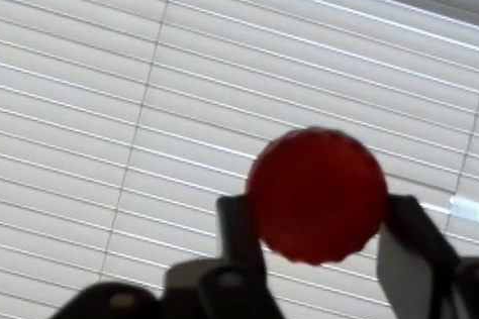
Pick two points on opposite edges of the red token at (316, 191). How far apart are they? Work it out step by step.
Real size ≈ 3.0 cm
Edges: (299, 130), (336, 260)
Apparent size = √((336 - 299)² + (260 - 130)²) = 135 px
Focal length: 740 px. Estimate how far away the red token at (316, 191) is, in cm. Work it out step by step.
Depth = focal length · real size / apparent size = 740 · 3.0 / 135 = 16.4 cm
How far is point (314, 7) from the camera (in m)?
0.734
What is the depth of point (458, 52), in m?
0.745
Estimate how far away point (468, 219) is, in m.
0.747
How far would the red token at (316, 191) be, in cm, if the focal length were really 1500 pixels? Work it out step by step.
Depth = focal length · real size / apparent size = 1500 · 3.0 / 135 = 33.3 cm
